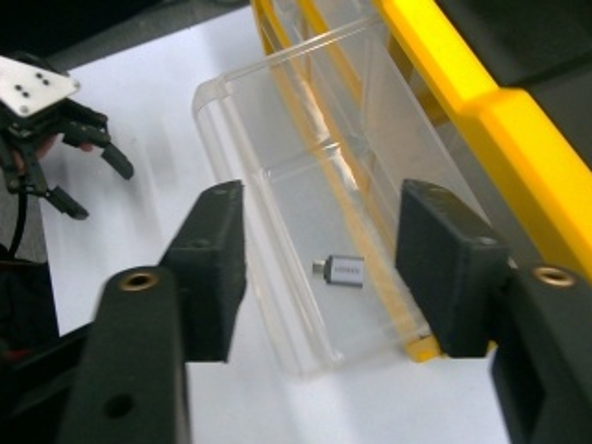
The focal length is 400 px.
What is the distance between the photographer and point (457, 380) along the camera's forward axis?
0.378 metres

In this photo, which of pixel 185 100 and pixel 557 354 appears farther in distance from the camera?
pixel 185 100

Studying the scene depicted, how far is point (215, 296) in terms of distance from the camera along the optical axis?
0.079 meters

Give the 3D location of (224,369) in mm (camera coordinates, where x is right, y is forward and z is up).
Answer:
(-71, 401, -147)

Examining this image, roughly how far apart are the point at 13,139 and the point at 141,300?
0.402 m

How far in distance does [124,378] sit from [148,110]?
528 millimetres

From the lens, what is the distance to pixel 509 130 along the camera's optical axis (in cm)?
12.3

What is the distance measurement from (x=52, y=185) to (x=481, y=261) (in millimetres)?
541

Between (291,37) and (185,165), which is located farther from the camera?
(185,165)

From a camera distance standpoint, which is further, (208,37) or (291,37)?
(208,37)

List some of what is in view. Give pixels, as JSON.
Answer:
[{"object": "small silver adapter", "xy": [337, 271]}, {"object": "clear drawer", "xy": [319, 185]}]

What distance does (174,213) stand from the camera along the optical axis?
1.536 feet

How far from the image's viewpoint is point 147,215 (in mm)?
471

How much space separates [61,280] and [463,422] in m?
0.442

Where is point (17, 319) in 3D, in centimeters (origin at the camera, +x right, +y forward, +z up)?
(-33.3, 47.5, -11.6)

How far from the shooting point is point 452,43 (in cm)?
14.0

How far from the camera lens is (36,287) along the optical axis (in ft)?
1.622

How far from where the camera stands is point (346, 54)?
17.6 cm
